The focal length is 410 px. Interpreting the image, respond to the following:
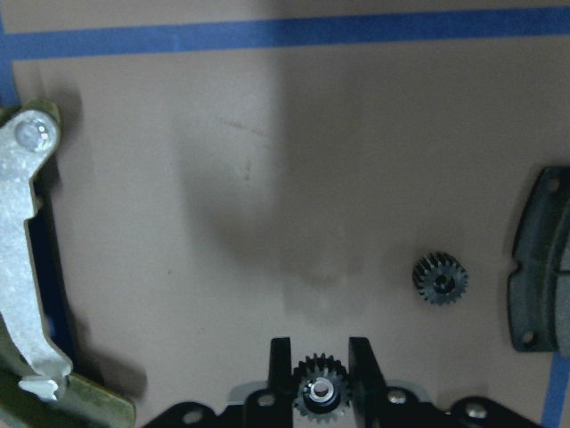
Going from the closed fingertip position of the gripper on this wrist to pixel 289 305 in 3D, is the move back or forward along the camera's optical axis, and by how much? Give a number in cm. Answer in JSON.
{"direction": "forward", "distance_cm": 3.3}

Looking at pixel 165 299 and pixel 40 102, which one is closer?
pixel 40 102

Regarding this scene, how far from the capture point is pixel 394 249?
0.18 metres

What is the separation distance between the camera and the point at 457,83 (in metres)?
0.16

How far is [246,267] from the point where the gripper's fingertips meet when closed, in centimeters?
5.4

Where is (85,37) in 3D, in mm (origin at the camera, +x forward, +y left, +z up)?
(159, 78, 69)

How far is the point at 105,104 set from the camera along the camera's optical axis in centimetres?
16.7

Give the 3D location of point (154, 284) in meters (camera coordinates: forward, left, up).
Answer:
(0.191, 0.061, -0.032)

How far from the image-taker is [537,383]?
0.21m

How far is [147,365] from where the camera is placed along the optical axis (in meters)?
0.20

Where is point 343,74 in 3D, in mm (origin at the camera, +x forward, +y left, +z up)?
(162, -22, 55)

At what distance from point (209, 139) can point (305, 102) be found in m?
0.04

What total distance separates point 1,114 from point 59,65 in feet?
0.10

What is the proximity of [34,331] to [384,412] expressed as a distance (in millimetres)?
149

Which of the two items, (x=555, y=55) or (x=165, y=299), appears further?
(x=165, y=299)

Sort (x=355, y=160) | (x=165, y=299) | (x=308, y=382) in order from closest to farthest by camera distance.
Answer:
(x=308, y=382), (x=355, y=160), (x=165, y=299)

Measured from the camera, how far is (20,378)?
0.19 metres

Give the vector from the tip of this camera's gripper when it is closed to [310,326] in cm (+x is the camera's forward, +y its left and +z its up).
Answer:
(3.7, 0.2, 0.5)

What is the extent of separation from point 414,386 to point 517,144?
125 mm

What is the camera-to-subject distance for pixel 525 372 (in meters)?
0.20

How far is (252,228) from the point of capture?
182 millimetres

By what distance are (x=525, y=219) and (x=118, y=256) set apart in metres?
0.18

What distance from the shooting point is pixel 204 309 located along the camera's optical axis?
19.5 cm

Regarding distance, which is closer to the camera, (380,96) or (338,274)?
(380,96)

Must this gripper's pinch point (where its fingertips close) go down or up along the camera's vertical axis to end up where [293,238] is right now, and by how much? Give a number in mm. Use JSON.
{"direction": "up", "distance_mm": 47}

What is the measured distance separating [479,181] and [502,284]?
52mm

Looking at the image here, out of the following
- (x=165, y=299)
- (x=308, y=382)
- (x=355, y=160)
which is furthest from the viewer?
(x=165, y=299)
